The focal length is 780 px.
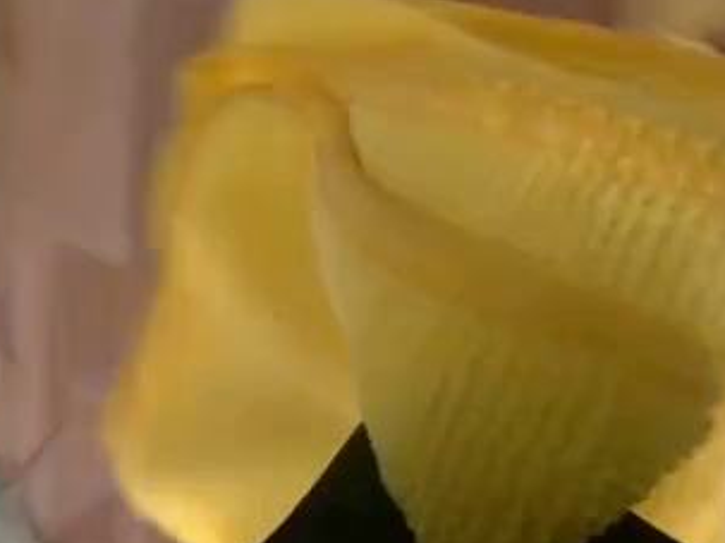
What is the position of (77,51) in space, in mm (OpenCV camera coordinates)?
(-88, -68, 242)

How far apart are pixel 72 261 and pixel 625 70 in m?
0.193

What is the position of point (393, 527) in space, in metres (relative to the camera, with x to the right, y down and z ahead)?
(0.003, 0.023, 0.067)

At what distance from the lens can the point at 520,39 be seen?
0.164 metres

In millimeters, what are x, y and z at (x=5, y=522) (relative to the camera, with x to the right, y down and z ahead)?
(-136, 96, 291)

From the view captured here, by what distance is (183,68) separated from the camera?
229mm

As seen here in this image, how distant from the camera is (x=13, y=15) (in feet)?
0.813

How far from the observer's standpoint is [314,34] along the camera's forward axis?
0.177 metres

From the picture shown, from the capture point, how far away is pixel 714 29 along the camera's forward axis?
0.579 ft

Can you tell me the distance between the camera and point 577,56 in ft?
0.513

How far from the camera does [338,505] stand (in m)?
0.072

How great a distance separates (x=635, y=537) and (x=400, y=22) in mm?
131

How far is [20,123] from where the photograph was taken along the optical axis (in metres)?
0.258

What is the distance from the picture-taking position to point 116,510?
0.942 ft

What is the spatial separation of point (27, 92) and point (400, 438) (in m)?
0.222
